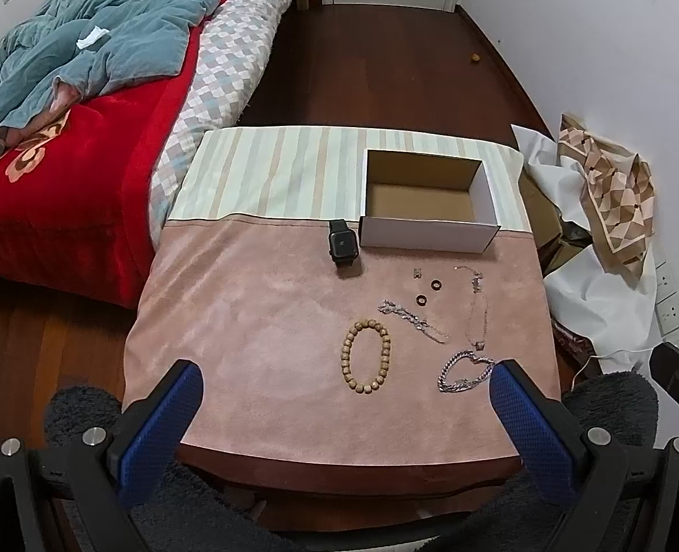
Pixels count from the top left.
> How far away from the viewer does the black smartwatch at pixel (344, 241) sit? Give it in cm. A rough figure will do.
42 centimetres, roughly.
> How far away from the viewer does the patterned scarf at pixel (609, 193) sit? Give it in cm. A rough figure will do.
71 centimetres, roughly.
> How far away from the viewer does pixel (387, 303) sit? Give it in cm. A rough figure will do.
43 centimetres, roughly.
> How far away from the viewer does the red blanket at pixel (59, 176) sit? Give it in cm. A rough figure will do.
47 centimetres, roughly.
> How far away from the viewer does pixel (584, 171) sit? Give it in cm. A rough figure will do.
81 centimetres, roughly.
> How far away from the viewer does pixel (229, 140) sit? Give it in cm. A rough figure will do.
56 centimetres, roughly.
